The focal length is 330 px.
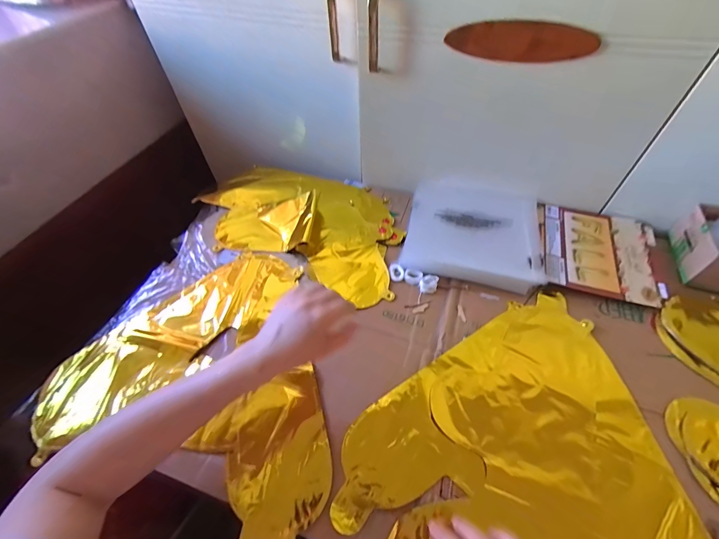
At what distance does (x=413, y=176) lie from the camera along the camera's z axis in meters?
0.632

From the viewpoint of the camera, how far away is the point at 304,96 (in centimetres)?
118.0

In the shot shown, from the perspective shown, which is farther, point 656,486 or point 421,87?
point 421,87

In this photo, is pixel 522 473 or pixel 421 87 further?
pixel 421 87

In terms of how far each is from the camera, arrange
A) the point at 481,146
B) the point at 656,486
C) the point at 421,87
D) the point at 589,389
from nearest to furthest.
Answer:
1. the point at 656,486
2. the point at 589,389
3. the point at 421,87
4. the point at 481,146

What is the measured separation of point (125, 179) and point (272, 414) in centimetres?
69.7

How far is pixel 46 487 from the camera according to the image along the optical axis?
11.08 inches

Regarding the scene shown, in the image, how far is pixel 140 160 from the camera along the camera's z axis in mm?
808

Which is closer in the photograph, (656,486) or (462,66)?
(656,486)

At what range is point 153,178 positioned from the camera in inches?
31.94

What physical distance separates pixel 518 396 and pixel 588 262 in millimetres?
267

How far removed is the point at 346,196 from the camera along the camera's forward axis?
26.36 inches

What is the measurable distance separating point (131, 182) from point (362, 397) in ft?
2.438

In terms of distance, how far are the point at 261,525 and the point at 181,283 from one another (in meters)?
0.375

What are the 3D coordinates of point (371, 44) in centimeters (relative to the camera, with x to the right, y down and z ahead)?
(1.8, -33.2, 48.4)

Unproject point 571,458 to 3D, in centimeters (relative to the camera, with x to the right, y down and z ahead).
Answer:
(24.4, 21.8, 38.1)

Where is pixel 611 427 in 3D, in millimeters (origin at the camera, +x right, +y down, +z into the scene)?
(303, 190, 396)

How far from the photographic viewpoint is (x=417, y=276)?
1.764 ft

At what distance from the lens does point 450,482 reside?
374mm

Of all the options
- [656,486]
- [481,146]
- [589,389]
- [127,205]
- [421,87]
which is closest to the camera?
[656,486]

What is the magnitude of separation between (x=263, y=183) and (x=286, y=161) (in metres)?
0.563

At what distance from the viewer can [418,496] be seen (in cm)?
36.9

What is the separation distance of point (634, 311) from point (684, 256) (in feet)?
0.500
